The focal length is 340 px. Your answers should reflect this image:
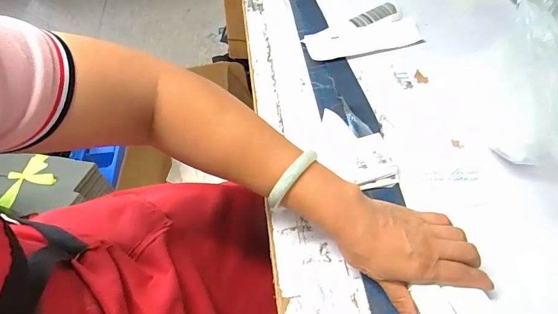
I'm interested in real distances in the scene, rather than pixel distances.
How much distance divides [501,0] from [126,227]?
0.719 meters

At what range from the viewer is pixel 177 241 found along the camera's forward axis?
1.423 feet

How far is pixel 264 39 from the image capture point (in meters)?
0.614

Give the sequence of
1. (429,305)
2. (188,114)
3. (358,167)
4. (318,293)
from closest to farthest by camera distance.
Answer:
(188,114), (429,305), (318,293), (358,167)

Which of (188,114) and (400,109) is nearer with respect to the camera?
(188,114)

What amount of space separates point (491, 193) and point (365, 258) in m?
0.205

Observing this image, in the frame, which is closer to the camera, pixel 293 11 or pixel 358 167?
pixel 358 167

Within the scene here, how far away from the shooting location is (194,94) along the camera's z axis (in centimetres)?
29.7

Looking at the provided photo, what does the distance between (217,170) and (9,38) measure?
184 mm

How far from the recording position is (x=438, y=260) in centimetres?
32.5

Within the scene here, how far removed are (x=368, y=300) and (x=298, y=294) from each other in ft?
0.238

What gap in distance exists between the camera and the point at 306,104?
0.507 m

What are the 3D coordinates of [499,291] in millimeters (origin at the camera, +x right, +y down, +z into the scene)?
(229, 140, 359)

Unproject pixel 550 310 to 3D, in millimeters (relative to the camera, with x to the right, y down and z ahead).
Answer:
(272, 154, 347)

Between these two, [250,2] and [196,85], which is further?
[250,2]

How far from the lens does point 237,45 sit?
1160mm

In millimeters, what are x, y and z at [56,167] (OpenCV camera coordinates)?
(-631, 30, 949)

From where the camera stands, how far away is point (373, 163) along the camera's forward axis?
1.389 ft

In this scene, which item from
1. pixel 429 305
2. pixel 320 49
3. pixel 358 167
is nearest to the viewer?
pixel 429 305

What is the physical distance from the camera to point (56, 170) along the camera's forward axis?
3.104 feet

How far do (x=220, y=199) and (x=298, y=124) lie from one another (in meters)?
0.158

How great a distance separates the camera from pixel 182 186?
20.18 inches

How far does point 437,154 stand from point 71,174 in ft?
3.118
